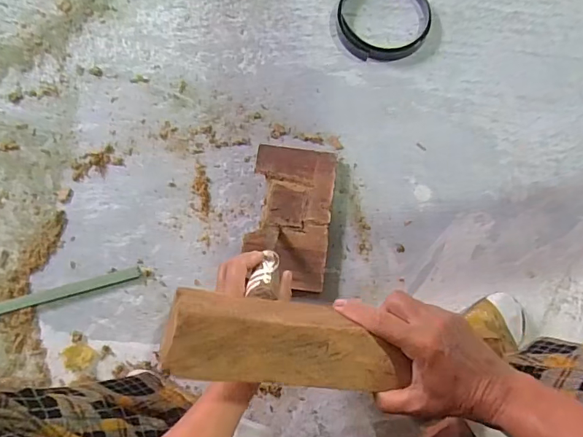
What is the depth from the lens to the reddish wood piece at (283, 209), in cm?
65.5
